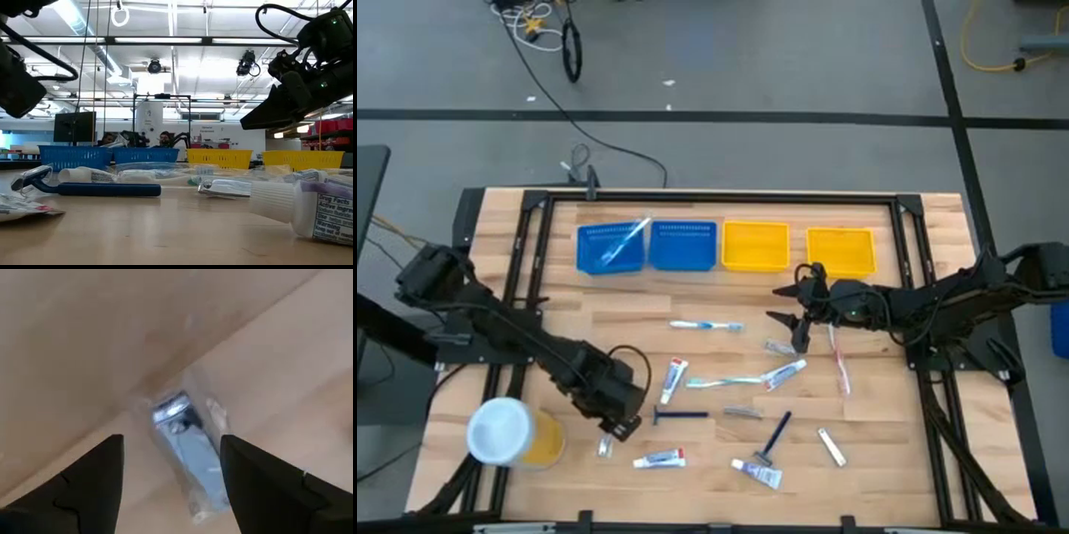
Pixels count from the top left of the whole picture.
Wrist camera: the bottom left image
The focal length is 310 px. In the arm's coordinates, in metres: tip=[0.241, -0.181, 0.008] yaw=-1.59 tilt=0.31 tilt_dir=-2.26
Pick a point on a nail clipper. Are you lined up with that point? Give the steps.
Nail clipper: at (191, 460)
Going straight down, the gripper lands at: (161, 424)
Error right in the image ≈ 0.013 m
Error up in the image ≈ -0.021 m
Image right, in the arm's axes = (cos(yaw), sin(yaw)) = (cos(-1.59), sin(-1.59)) = (-0.019, -1.000)
Image up, in the arm's axes = (-sin(yaw), cos(yaw)) = (1.000, -0.019)
Move = error right × image right + error up × image up = 0.013 × (-0.019, -1.000) + (-0.021) × (1.000, -0.019) = (-0.021, -0.013) m
Target = tip + move = (0.241, -0.181) + (-0.021, -0.013) = (0.220, -0.194) m
Distance to move = √((-0.021)² + (-0.013)²) = 0.025 m
Lined up (within 0.02 m)? 0.025 ≥ 0.02, so no
